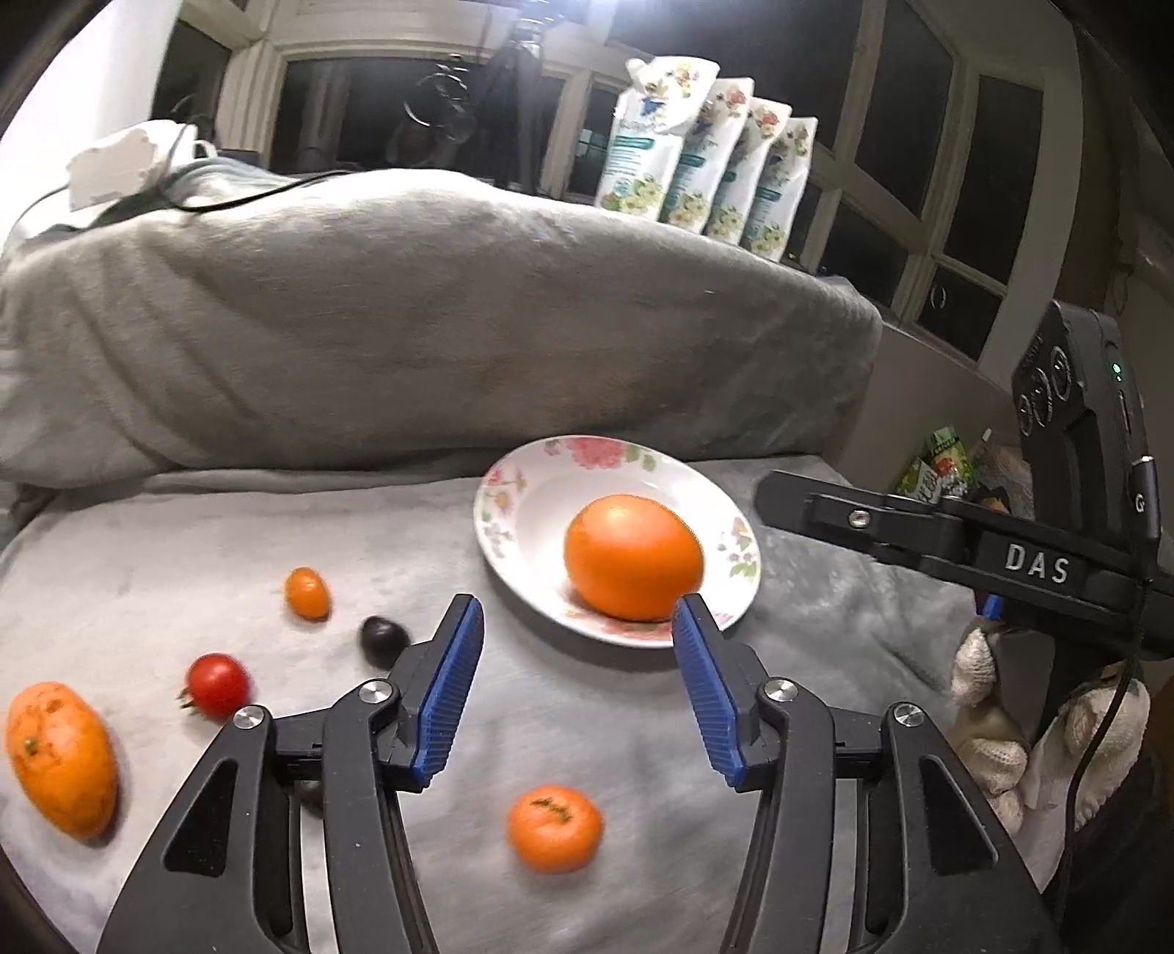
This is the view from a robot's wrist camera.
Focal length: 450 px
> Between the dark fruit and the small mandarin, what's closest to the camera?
small mandarin
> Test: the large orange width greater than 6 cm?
Yes.
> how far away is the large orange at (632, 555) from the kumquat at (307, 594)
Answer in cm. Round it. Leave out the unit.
17
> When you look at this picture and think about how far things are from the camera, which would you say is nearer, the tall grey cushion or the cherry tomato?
cherry tomato
